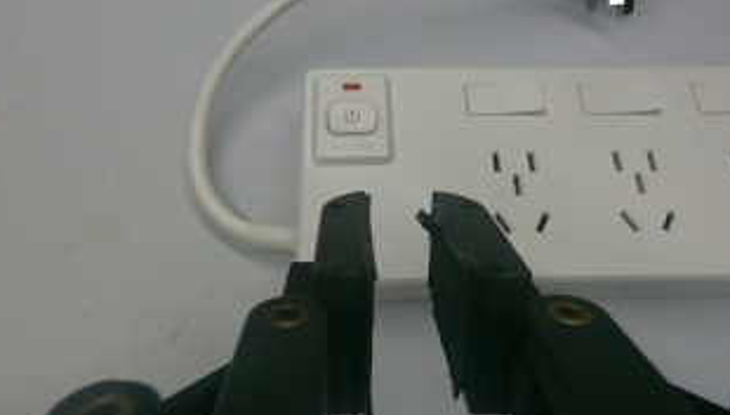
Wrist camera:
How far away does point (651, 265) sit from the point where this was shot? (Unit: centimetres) 17.3 cm
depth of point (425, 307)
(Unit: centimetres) 19.0 cm
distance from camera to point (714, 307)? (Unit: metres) 0.193 m
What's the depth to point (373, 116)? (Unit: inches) 7.4 in
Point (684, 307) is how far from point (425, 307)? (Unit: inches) 3.8 in
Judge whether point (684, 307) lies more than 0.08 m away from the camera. yes
